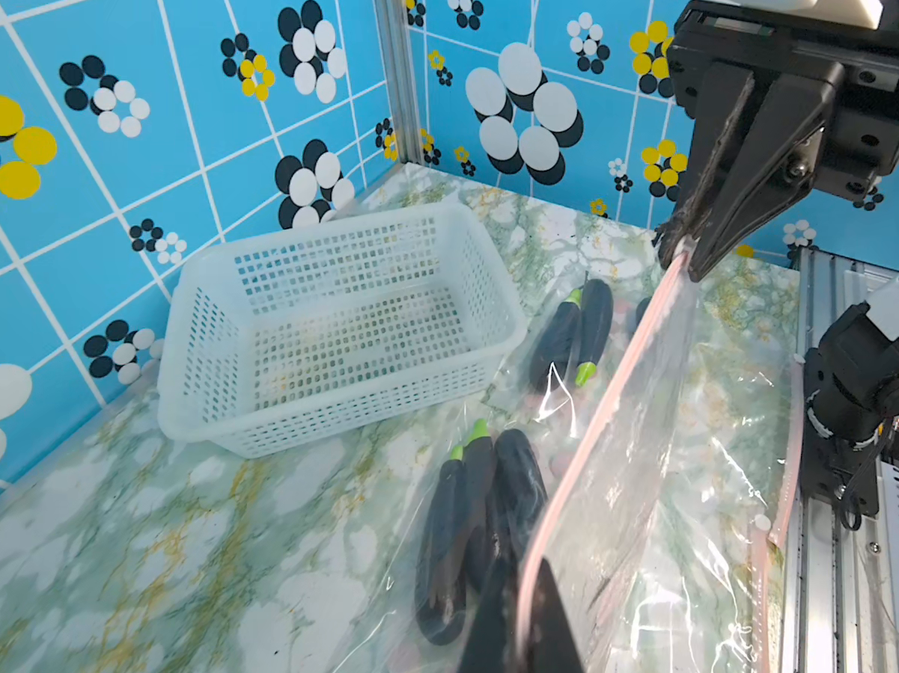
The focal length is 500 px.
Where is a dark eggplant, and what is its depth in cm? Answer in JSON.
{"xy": [593, 333], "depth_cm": 63.4}
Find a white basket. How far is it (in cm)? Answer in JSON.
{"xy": [339, 324], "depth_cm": 67.2}
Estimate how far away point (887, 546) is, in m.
0.48
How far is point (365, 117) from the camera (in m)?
0.91
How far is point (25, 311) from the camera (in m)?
0.50
